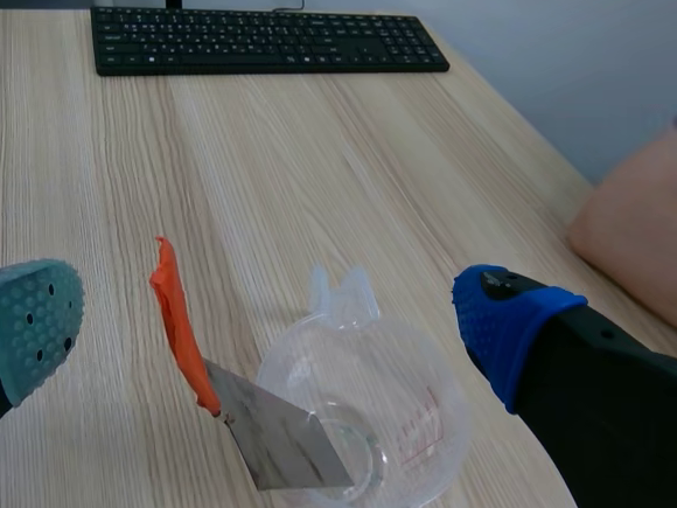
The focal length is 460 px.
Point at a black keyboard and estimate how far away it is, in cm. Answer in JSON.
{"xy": [141, 41], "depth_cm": 48.4}
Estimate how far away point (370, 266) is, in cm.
36.4
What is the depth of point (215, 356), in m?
0.295
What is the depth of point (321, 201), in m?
0.401
